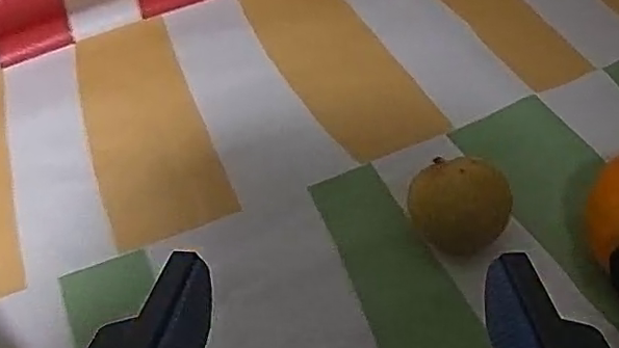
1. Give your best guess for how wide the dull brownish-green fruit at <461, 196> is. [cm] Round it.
Best guess: 3 cm.
